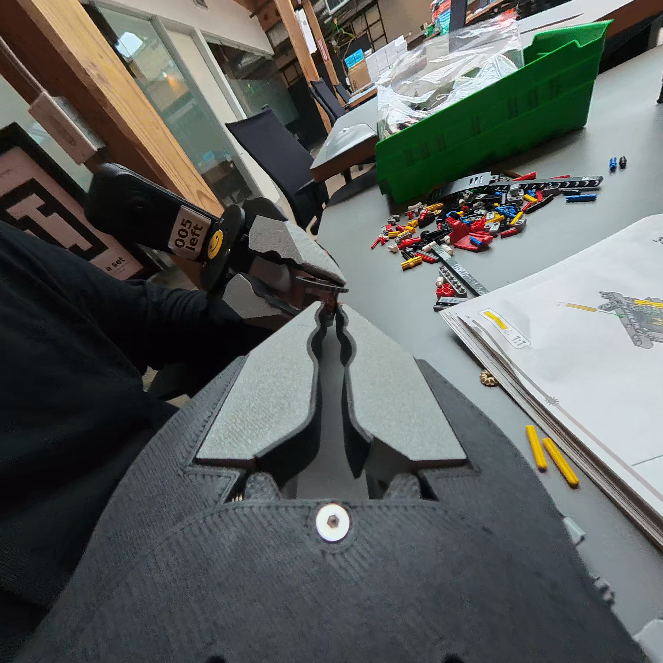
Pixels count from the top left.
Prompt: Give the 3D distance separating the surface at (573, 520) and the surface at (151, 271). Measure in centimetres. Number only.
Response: 77.7

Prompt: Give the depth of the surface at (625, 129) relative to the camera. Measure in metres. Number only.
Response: 0.335

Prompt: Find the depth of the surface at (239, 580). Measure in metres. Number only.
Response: 0.043

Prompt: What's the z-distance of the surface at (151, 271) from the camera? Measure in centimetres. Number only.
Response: 64.9

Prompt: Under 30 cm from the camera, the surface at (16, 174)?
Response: Nope

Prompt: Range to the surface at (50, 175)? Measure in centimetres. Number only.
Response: 51.5

